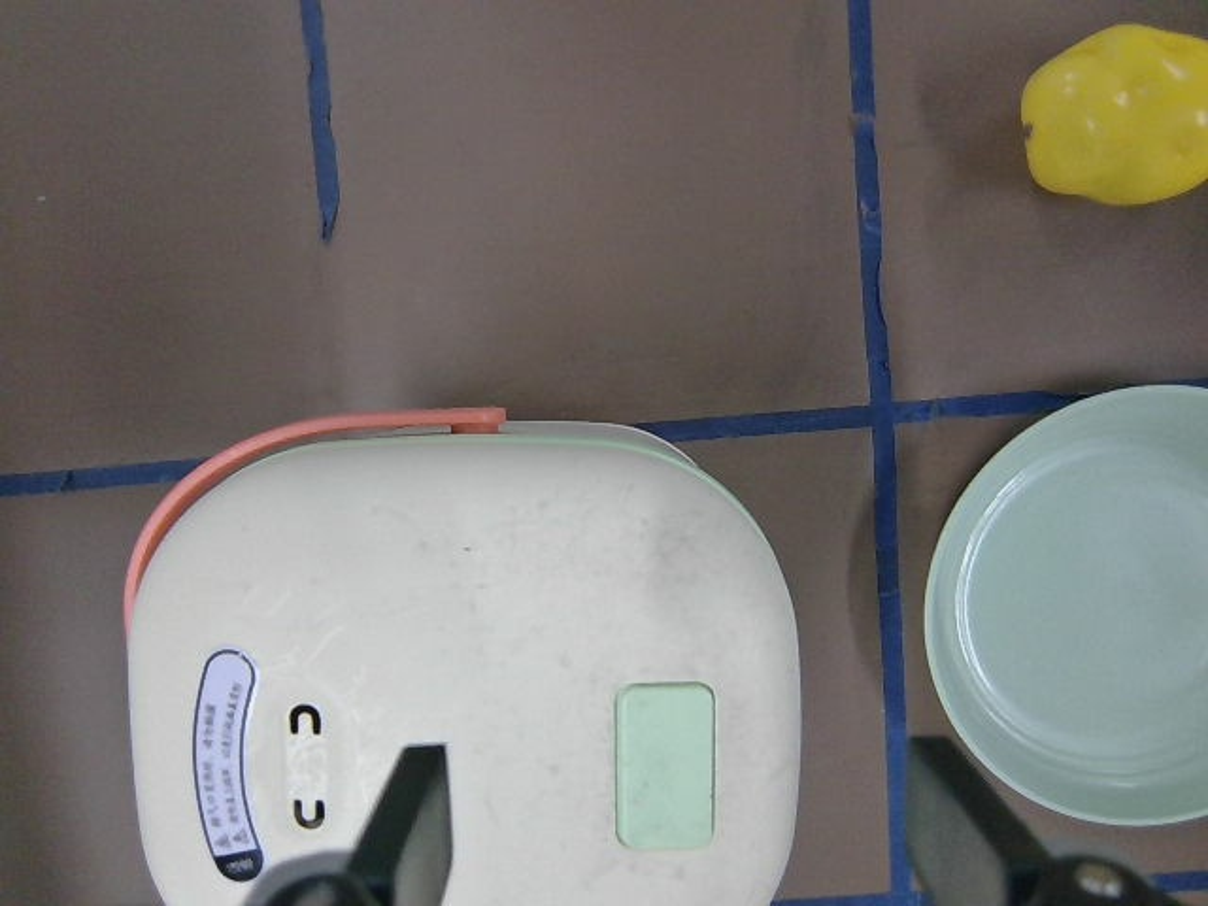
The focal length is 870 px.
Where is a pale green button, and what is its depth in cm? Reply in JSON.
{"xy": [665, 718], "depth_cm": 22.9}
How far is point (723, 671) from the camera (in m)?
0.23
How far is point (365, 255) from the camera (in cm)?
39.9
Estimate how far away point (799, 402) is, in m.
0.40
